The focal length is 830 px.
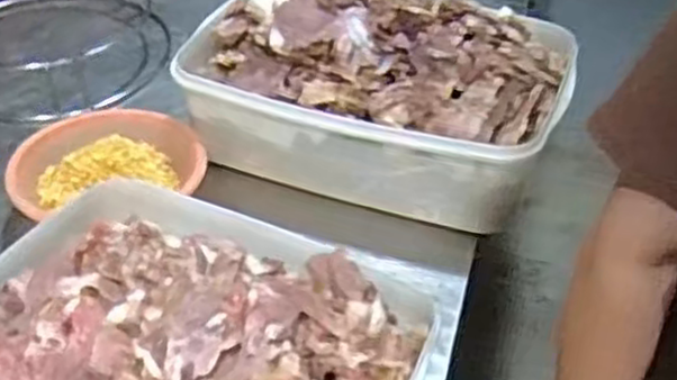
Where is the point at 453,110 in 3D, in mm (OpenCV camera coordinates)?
(109, -75, 775)

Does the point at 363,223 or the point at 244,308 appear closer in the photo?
the point at 244,308

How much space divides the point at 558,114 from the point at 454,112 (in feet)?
0.336

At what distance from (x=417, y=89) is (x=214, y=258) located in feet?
0.913

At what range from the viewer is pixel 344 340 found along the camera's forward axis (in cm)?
56.7

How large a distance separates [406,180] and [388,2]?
17.2 cm

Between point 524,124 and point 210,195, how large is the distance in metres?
0.338

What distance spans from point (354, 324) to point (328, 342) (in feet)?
0.084

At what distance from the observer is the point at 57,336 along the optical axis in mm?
563

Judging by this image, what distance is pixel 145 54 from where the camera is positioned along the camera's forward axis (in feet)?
3.502

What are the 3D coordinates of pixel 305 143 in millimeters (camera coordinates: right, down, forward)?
(-32, -46, 807)

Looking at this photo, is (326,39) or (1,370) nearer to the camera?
(1,370)

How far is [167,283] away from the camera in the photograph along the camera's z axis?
55.2cm

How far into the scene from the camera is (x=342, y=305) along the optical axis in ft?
1.959

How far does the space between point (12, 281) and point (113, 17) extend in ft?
1.910

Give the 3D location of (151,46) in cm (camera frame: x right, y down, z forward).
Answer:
(-24.4, -18.7, 107.7)

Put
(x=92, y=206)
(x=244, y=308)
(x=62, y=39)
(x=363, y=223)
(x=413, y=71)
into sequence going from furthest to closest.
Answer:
(x=62, y=39) > (x=363, y=223) > (x=413, y=71) > (x=92, y=206) > (x=244, y=308)

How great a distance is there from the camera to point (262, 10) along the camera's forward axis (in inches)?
33.78

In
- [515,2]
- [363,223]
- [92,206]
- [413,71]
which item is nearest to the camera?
[92,206]

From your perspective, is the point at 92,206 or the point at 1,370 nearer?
the point at 1,370

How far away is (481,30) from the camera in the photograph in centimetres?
83.4

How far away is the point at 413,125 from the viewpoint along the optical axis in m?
0.775

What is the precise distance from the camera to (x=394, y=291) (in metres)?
0.644
